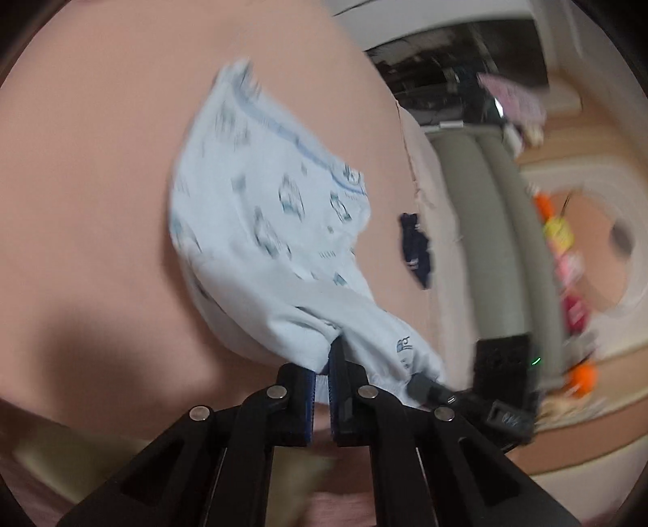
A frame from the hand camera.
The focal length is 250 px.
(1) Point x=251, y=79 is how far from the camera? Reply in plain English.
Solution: Relative to the camera, point x=251, y=79 sits at a depth of 0.257 meters.
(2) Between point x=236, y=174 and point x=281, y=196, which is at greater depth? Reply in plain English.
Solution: Ranking point x=236, y=174 and point x=281, y=196 by depth, the farther comes out as point x=281, y=196.
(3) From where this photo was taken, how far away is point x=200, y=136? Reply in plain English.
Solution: The depth of point x=200, y=136 is 0.189 meters.
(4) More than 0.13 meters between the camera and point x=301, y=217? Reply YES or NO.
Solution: YES
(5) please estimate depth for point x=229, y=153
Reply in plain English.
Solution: The scene depth at point x=229, y=153 is 0.215 meters.
